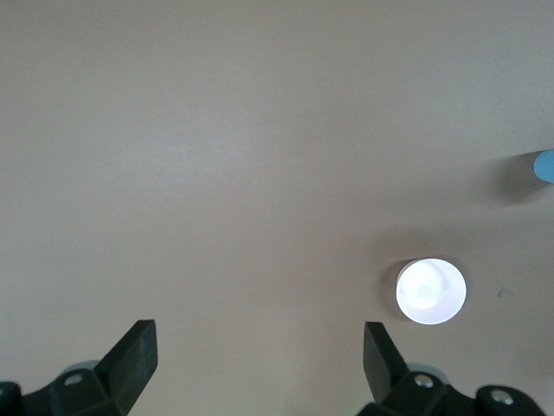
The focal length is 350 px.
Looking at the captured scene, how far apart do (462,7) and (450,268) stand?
0.444 metres

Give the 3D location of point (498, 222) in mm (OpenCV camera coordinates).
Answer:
(395, 26, 619)

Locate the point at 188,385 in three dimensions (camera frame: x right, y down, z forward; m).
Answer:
(-0.179, 0.360, 0.711)

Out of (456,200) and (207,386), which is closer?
(456,200)

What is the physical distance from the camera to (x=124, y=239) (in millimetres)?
684

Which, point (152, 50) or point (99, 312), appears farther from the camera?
point (99, 312)

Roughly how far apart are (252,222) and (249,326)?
204 mm

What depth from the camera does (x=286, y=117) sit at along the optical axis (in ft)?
2.063

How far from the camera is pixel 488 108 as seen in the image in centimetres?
59.7

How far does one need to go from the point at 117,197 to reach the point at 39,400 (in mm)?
621

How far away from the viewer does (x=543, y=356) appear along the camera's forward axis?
64.1cm

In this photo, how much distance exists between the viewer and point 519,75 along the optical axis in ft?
1.922

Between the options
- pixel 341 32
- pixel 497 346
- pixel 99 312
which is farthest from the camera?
pixel 99 312

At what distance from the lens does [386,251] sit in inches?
25.32

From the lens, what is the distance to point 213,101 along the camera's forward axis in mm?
636

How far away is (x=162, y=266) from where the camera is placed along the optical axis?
0.684 meters

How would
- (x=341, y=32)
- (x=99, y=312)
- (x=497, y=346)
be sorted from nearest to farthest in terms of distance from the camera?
(x=341, y=32)
(x=497, y=346)
(x=99, y=312)

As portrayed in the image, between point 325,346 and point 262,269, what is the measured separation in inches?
7.57

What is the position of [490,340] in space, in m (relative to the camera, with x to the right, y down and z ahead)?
(0.400, 0.249, 0.647)

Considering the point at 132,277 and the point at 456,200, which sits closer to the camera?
the point at 456,200

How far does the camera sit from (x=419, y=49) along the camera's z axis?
0.595 meters

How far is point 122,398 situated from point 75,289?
68.8 cm

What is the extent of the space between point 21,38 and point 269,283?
64.4cm
